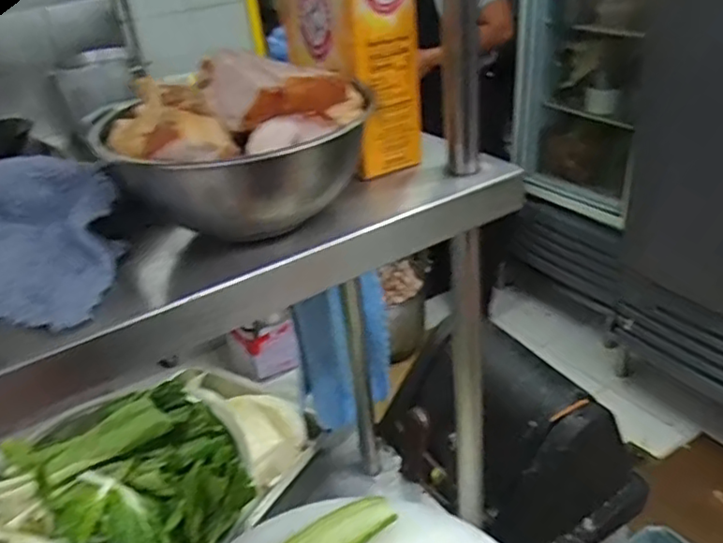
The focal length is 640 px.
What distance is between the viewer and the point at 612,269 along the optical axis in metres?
2.296

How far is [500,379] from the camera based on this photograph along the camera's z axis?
35.70 inches

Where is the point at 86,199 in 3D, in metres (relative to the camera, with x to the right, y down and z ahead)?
(-0.162, -0.042, 0.376)

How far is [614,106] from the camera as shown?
2302 millimetres

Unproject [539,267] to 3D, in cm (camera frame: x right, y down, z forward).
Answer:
(70.3, -1.7, 251.7)

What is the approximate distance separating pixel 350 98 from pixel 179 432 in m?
0.490

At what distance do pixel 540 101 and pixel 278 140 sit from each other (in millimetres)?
2356

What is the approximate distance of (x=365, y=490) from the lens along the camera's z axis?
2.676 feet

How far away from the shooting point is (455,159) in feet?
1.531

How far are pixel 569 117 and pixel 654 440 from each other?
123.5 centimetres

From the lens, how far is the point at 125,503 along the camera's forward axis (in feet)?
2.088

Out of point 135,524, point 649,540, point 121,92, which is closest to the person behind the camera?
point 135,524

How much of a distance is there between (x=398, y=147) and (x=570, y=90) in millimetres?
2132

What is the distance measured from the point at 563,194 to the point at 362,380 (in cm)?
185.3

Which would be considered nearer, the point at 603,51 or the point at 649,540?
the point at 649,540

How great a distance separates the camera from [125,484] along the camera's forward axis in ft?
2.161

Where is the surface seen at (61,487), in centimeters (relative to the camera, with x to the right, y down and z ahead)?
(-31.2, 22.4, 66.3)

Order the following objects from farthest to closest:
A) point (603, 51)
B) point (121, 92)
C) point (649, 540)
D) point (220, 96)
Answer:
point (121, 92) > point (603, 51) > point (649, 540) > point (220, 96)

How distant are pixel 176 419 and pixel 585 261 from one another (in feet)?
6.450

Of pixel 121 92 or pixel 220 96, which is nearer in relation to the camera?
pixel 220 96

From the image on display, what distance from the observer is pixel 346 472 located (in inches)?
33.33

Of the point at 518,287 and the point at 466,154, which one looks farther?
the point at 518,287

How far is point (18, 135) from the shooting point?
2327 mm
